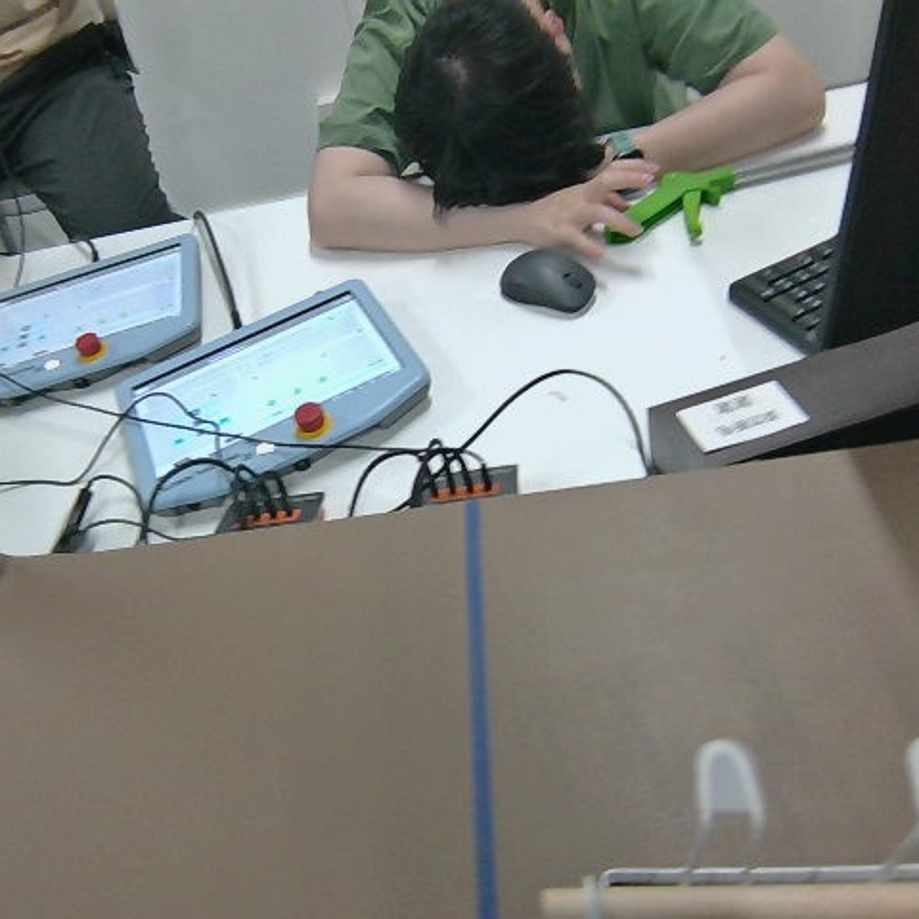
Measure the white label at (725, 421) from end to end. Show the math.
Physical size ≈ 8.0 cm
Opposite edges: (689, 434), (791, 400)
Apparent size = √((791 - 689)² + (434 - 400)²) = 108 px
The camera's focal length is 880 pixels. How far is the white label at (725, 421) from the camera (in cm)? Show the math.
Distance = focal length · physical size / apparent size = 880 · 8.0 / 108 = 65.2 cm
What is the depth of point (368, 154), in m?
1.064
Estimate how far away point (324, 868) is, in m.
0.471
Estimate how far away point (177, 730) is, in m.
0.551
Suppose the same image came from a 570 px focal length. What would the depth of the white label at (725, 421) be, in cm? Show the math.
Distance = focal length · physical size / apparent size = 570 · 8.0 / 108 = 42.2 cm
